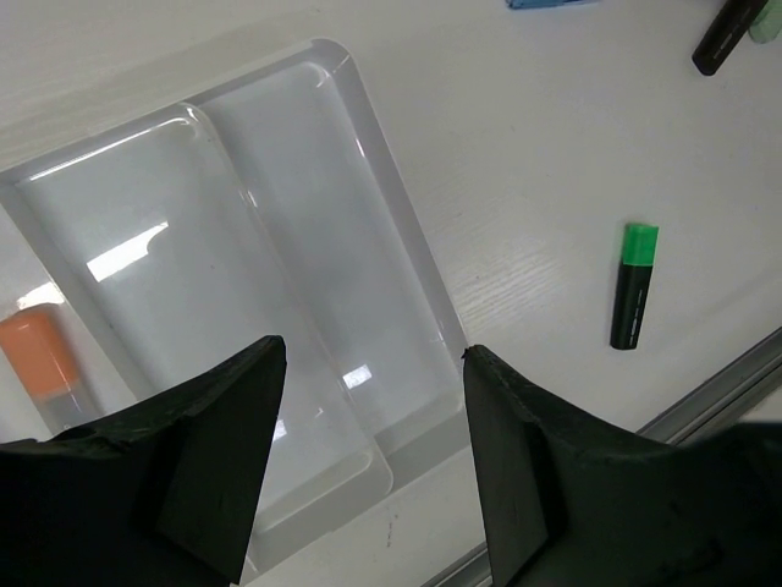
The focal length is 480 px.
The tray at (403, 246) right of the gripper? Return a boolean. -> true
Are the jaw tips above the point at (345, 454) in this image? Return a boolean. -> True.
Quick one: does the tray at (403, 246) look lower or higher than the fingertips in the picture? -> In the picture, the tray at (403, 246) appears higher than the fingertips.
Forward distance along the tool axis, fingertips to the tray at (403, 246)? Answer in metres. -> Around 0.151 m forward.
